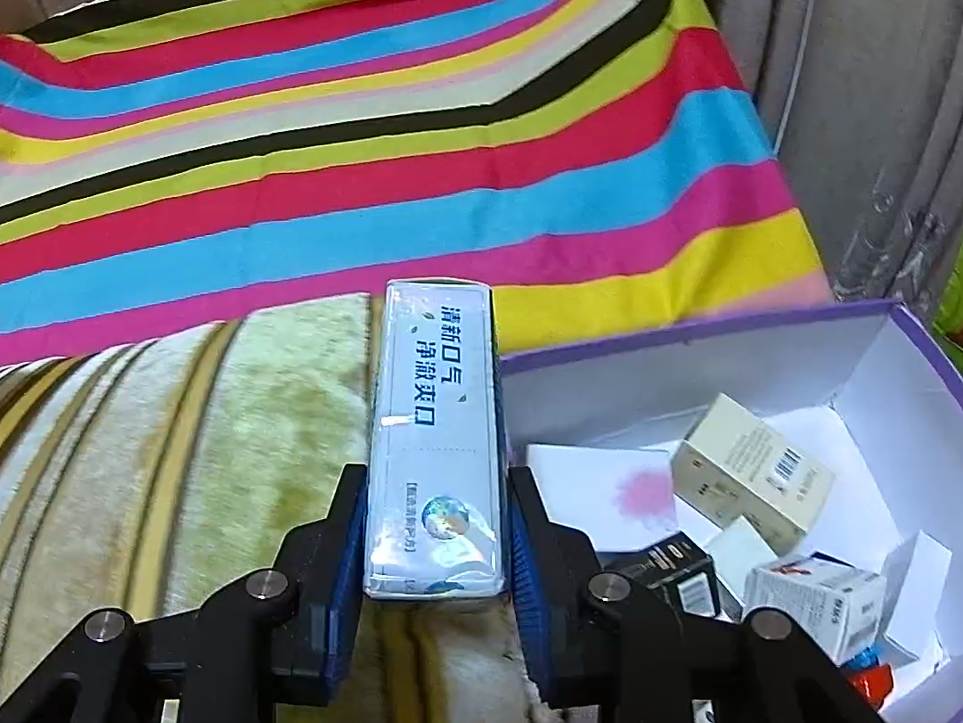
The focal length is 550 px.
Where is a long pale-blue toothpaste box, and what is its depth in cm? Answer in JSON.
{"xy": [435, 432], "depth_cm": 10.3}
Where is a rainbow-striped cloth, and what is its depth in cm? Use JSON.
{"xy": [310, 164], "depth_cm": 41.4}
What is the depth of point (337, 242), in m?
0.340
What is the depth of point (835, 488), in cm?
30.4
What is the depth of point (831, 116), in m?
0.653
